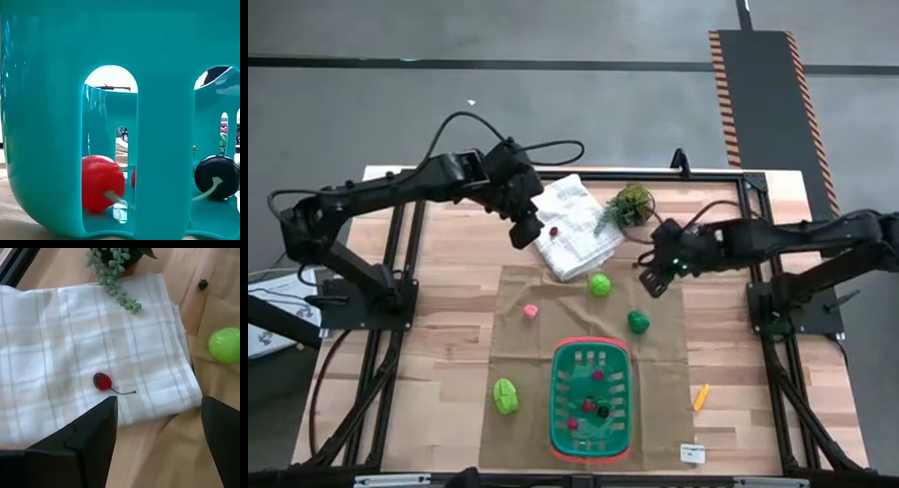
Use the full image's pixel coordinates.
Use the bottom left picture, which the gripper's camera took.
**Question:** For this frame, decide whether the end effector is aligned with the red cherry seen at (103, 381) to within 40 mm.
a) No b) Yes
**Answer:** a

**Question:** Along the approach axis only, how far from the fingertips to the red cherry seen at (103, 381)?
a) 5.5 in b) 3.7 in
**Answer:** a

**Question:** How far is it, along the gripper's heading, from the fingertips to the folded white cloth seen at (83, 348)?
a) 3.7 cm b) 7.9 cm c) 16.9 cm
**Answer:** c

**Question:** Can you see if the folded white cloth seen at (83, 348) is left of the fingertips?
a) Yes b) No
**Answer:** a

